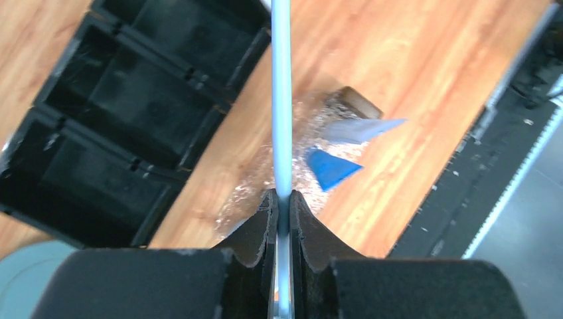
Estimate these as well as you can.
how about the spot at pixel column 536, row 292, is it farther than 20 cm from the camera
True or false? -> true
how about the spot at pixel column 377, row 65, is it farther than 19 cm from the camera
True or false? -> true
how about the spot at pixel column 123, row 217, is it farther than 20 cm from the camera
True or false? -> true
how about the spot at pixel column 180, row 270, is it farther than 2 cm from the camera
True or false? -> true
